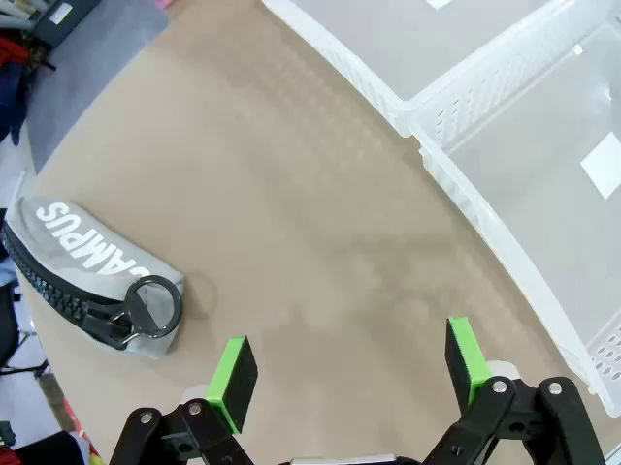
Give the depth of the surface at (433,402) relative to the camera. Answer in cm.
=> 22.1 centimeters.
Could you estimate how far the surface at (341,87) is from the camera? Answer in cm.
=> 26.0 centimeters.
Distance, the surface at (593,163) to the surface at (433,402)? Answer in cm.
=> 21.8 centimeters.
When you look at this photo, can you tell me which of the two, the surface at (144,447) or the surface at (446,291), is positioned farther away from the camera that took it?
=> The surface at (446,291).
